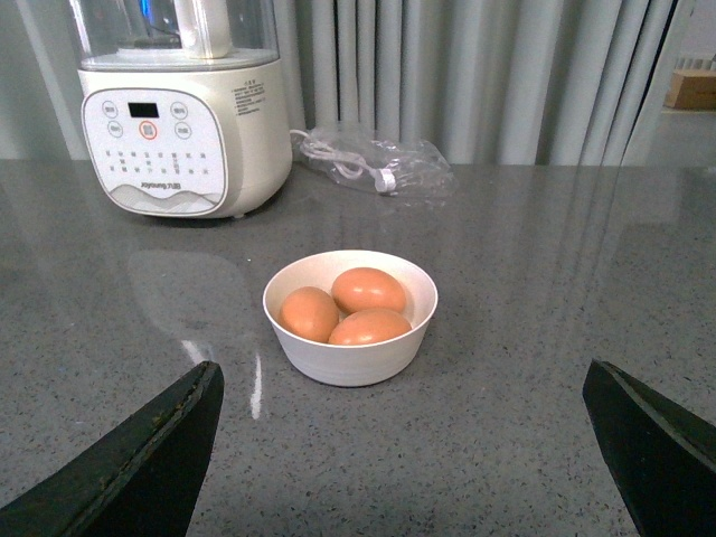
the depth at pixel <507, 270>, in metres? 0.424 m
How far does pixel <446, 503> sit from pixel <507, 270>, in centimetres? 25.4 cm
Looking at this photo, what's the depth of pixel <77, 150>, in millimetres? 763 mm
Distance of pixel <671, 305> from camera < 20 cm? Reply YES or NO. NO
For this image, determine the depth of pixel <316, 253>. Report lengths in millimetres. 460 mm
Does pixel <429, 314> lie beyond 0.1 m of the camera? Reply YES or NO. YES
